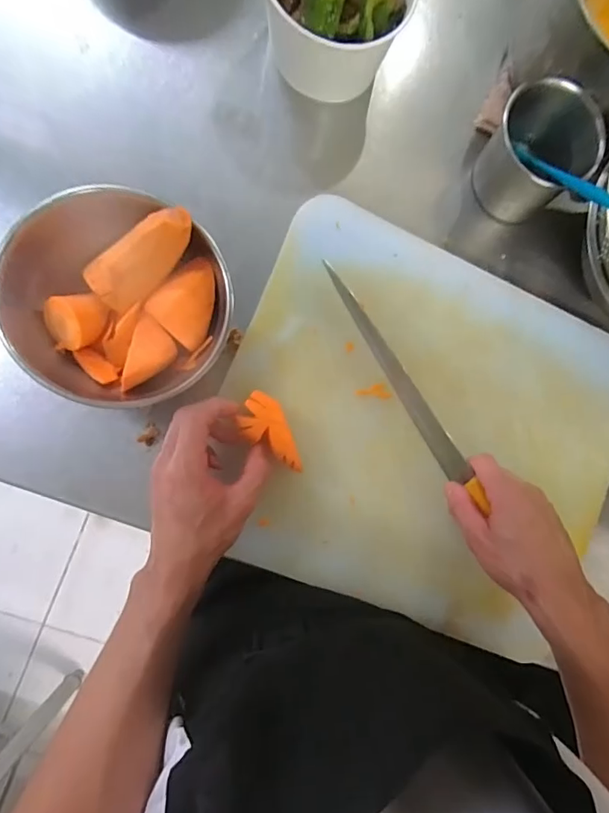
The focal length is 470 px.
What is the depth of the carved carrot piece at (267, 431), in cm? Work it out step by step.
Edge pixels: (237, 420), (301, 461)
True span: about 6.4 cm
Apparent span = sqrt((301 - 237)^2 + (461 - 420)^2) = 76 px
Distance = focal length * true span / apparent span = 470 * 6.4 / 76 = 39.6 cm
